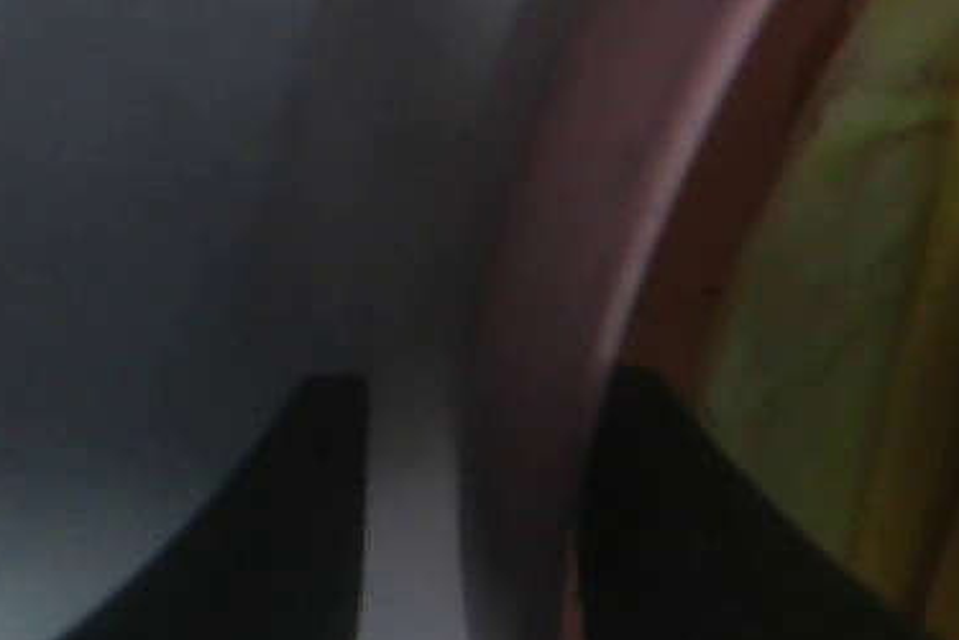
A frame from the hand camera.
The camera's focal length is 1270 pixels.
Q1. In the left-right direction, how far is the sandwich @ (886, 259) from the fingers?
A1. right by 3.5 centimetres

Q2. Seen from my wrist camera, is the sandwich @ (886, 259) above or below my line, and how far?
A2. up by 2.2 centimetres

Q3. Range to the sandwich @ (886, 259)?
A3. 11.1 centimetres

